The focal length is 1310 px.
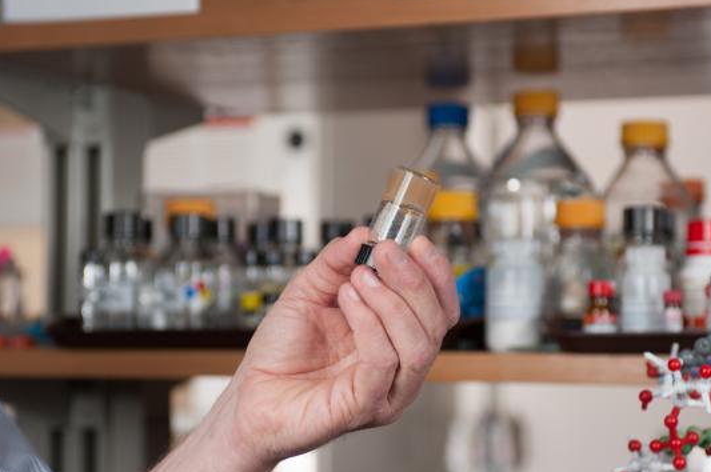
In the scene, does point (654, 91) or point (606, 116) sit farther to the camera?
point (606, 116)

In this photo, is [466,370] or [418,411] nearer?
[466,370]

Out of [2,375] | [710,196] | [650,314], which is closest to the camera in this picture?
[650,314]

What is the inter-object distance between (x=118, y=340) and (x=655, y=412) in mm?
2412

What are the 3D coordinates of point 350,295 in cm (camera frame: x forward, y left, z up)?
(86, 0, -4)

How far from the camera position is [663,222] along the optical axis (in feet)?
4.25

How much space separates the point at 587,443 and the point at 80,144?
8.12ft

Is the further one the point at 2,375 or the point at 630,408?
the point at 630,408

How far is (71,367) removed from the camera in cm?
144

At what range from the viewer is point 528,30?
1319 mm

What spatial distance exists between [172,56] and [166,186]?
2369mm

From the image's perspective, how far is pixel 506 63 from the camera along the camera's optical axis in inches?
58.7

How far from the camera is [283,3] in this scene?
53.8 inches

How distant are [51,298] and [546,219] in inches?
26.2

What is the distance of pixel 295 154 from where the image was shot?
3.38m

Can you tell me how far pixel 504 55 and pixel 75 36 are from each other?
467 mm

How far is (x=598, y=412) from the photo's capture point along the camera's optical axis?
380cm

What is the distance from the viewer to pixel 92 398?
1645mm

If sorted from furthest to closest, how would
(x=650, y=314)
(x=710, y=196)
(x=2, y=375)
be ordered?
(x=710, y=196)
(x=2, y=375)
(x=650, y=314)

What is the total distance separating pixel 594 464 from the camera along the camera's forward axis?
3809mm

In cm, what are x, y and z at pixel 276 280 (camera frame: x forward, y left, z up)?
(148, 9, -5)

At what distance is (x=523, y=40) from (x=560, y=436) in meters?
2.62

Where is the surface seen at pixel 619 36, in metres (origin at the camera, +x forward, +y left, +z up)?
(1.35, -0.27, 0.21)
